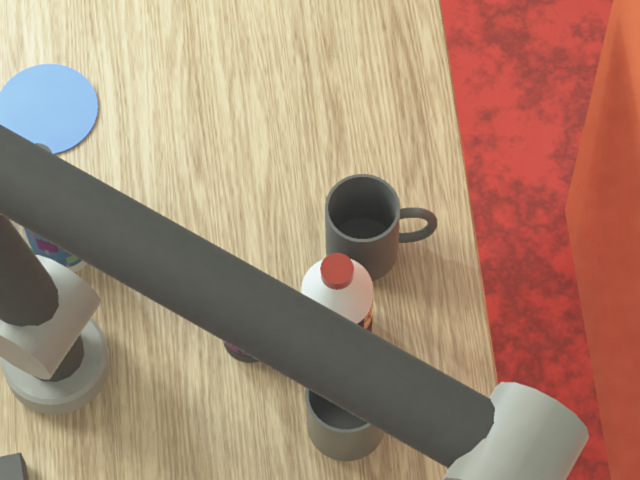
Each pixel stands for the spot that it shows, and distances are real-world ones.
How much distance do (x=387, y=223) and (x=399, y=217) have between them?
0.254 ft

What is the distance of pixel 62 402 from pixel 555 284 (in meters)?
1.076

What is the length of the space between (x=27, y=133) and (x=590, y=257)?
3.006 ft

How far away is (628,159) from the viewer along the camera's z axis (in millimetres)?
2316

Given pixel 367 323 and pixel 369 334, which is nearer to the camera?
pixel 369 334

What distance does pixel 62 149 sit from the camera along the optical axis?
2008mm

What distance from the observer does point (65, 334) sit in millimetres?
1780

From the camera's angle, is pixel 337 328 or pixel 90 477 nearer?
pixel 337 328

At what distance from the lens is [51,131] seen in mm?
2016

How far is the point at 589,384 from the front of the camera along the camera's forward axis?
272.0 cm

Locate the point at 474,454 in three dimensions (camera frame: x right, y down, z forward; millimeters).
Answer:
(109, 151, 1419)

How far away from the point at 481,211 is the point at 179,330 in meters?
0.976

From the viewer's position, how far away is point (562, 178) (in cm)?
284.8

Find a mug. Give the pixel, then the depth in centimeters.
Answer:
[368, 218], 197.2 centimeters

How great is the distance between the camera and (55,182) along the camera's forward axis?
148.0 centimetres

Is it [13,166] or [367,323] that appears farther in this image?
[367,323]

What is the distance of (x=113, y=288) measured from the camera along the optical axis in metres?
1.949

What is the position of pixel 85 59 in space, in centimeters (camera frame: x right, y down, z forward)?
(-23.9, -18.4, 205.4)
